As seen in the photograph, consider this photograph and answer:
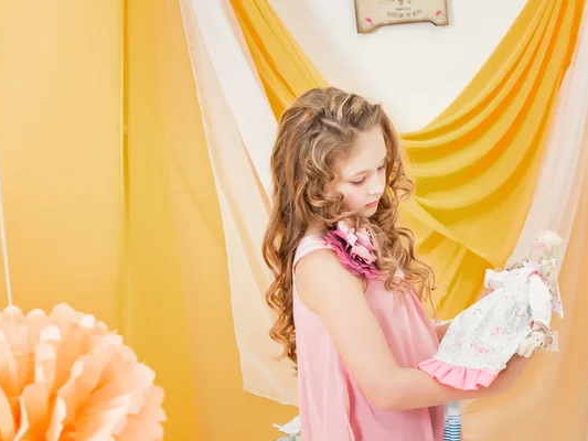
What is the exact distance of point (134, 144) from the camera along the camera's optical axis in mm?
1678

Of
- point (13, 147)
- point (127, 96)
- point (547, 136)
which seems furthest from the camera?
point (547, 136)

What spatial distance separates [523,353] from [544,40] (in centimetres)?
99

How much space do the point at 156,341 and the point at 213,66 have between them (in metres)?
0.71

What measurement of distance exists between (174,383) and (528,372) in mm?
1009

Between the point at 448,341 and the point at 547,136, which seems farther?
the point at 547,136

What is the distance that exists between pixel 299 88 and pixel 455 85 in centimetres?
47

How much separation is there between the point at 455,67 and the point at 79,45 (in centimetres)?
106

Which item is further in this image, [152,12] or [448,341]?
[152,12]

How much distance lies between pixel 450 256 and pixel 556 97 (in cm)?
52

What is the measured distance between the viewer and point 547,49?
6.20ft

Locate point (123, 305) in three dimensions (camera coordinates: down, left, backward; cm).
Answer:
(20, 40, -165)

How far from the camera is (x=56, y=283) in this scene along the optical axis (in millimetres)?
1292

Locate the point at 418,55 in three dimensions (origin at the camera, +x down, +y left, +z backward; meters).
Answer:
(-0.47, -0.36, -2.00)

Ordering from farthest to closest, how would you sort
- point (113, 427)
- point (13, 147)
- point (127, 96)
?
point (127, 96) > point (13, 147) > point (113, 427)

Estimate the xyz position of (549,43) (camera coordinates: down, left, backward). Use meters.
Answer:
(-0.48, -0.69, -1.89)

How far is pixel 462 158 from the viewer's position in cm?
194

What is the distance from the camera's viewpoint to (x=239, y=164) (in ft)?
6.00

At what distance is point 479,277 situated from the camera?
2.02m

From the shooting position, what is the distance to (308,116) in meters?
1.36

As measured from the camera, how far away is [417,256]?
75.9 inches

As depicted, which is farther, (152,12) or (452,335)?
(152,12)

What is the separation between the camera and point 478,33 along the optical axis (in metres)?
2.00
